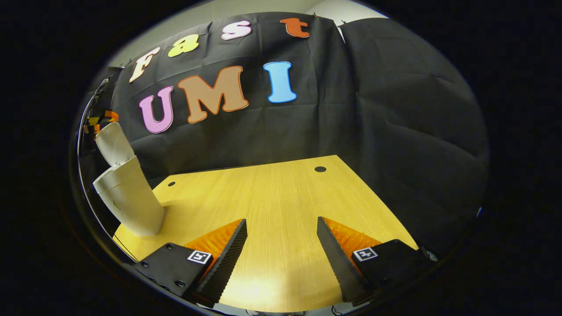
Report the depth value at pixel (x=353, y=223).
=> 30.6 centimeters.
How far into the scene is pixel (x=195, y=171), counting from the camera?
=> 79.2 centimeters.
Which one is more in the foreground, pixel (x=371, y=210) or pixel (x=315, y=84)?
=> Pixel (x=371, y=210).
Give me the range from the camera to pixel (x=394, y=185).
=> 56.9 centimeters.
Would pixel (x=282, y=103) be farther from the viewpoint than pixel (x=241, y=274)? Return a boolean.
=> True
